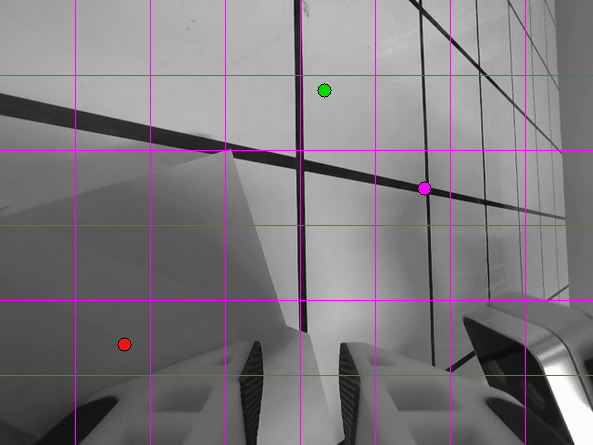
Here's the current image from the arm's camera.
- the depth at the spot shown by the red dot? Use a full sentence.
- The distance from the camera to the spot shown by the red dot is 3.0 inches.
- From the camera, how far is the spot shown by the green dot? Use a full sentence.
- The spot shown by the green dot lies at roughly 5.3 inches from the camera.
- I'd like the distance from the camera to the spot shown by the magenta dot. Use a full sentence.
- The spot shown by the magenta dot sits 7.6 inches from the camera.
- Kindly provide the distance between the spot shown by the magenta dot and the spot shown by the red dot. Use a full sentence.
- Between the spot shown by the magenta dot and the spot shown by the red dot, the distance is 6.4 inches.
